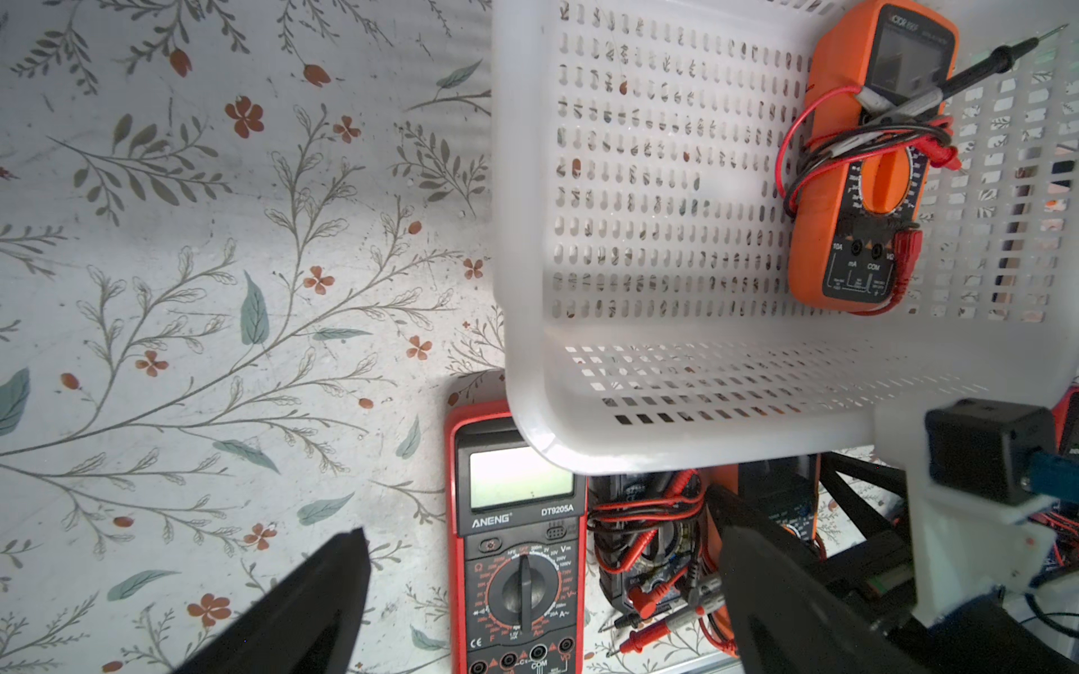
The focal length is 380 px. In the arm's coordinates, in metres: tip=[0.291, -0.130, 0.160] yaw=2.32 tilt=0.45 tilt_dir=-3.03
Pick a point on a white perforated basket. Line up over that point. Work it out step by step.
White perforated basket: pixel (643, 363)
Where the gripper would land: (478, 405)
Error right in the image ≈ 0.096 m
Error up in the image ≈ 0.021 m
Image right, in the arm's axes = (cos(yaw), sin(yaw)) = (cos(2.32), sin(2.32)) = (-0.681, 0.732)
Image up, in the arm's axes = (-sin(yaw), cos(yaw)) = (-0.732, -0.681)
Move = error right * image right + error up * image up = 0.096 * (-0.681, 0.732) + 0.021 * (-0.732, -0.681) = (-0.081, 0.056) m
Goal = tip + move = (0.291, -0.130) + (-0.081, 0.056) = (0.210, -0.074) m
Length of the move = sqrt((-0.081)^2 + 0.056^2) = 0.098 m
Already lined up (within 0.02 m)? 0.098 >= 0.02, so no
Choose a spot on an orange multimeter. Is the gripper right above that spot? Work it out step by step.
Orange multimeter: pixel (864, 175)
Where the gripper would land: (478, 405)
Error right in the image ≈ 0.244 m
Error up in the image ≈ 0.128 m
Image right, in the arm's axes = (cos(yaw), sin(yaw)) = (cos(2.32), sin(2.32)) = (-0.681, 0.732)
Image up, in the arm's axes = (-sin(yaw), cos(yaw)) = (-0.732, -0.681)
Move = error right * image right + error up * image up = 0.244 * (-0.681, 0.732) + 0.128 * (-0.732, -0.681) = (-0.260, 0.091) m
Goal = tip + move = (0.291, -0.130) + (-0.260, 0.091) = (0.031, -0.039) m
Length of the move = sqrt((-0.260)^2 + 0.091^2) = 0.275 m
Lined up (within 0.02 m)? 0.275 >= 0.02, so no
